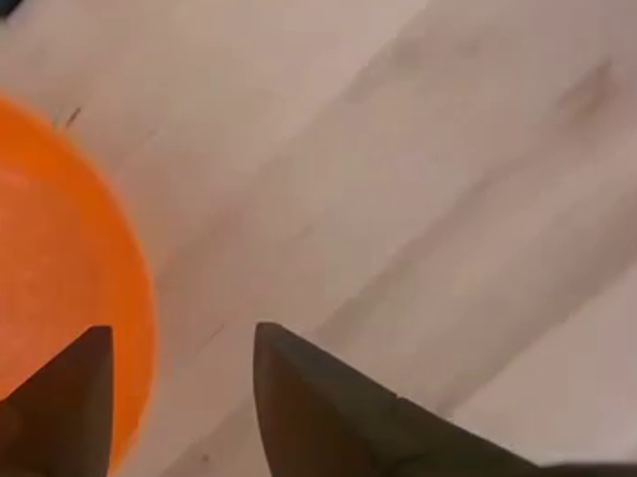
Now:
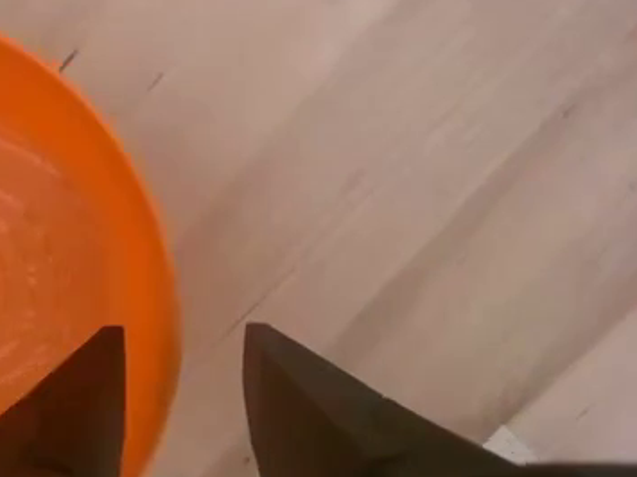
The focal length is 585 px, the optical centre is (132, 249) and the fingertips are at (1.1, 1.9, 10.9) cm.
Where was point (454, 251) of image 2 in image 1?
[396, 284]
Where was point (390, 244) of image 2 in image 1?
[342, 276]
